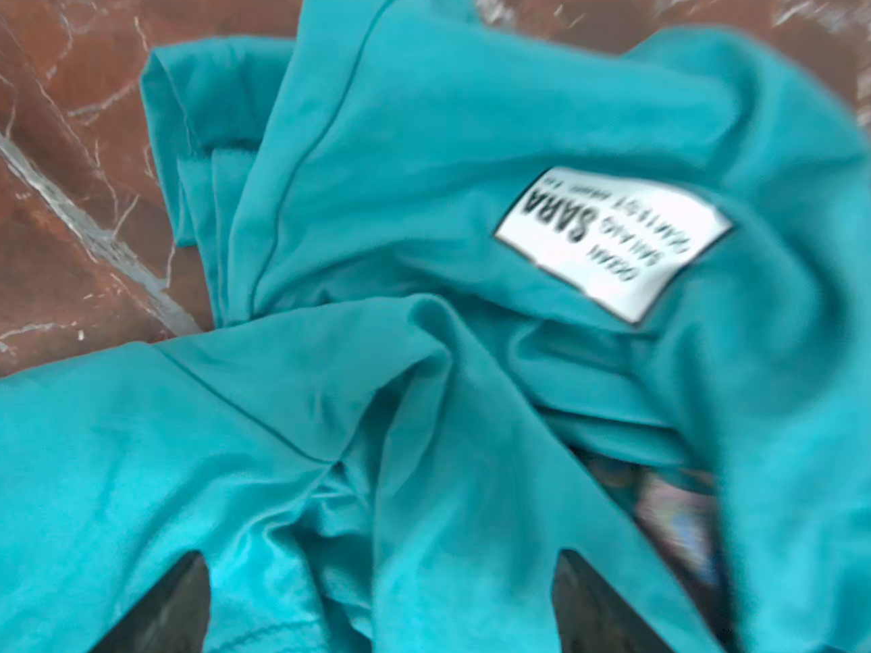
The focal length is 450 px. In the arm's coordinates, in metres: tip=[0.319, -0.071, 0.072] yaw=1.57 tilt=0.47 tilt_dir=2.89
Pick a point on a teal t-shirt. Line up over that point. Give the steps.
Teal t-shirt: at (343, 443)
Where the gripper would land: (359, 512)
Gap right in the picture ≈ -0.005 m
Gap up in the picture ≈ 0.020 m
Picture right, in the arm's axes = (cos(yaw), sin(yaw)) = (cos(1.57), sin(1.57)) = (0.001, 1.000)
Picture up, in the arm's axes = (-sin(yaw), cos(yaw)) = (-1.000, 0.001)
Move = gap right × picture right + gap up × picture up = -0.005 × (0.001, 1.000) + 0.020 × (-1.000, 0.001) = (-0.020, -0.005) m
Goal = tip + move = (0.319, -0.071) + (-0.020, -0.005) = (0.299, -0.076) m
Distance to move = √((-0.020)² + (-0.005)²) = 0.021 m
Lined up to begin with (within 0.02 m)? 0.021 ≥ 0.02, so no
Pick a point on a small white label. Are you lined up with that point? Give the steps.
Small white label: at (613, 234)
Where the gripper would land: (359, 512)
Gap right in the picture ≈ 0.062 m
Gap up in the picture ≈ 0.071 m
Picture right, in the arm's axes = (cos(yaw), sin(yaw)) = (cos(1.57), sin(1.57)) = (0.001, 1.000)
Picture up, in the arm's axes = (-sin(yaw), cos(yaw)) = (-1.000, 0.001)
Move = gap right × picture right + gap up × picture up = 0.062 × (0.001, 1.000) + 0.071 × (-1.000, 0.001) = (-0.071, 0.062) m
Goal = tip + move = (0.319, -0.071) + (-0.071, 0.062) = (0.248, -0.009) m
Distance to move = √((-0.071)² + 0.062²) = 0.094 m
Lined up (within 0.02 m)? 0.094 ≥ 0.02, so no
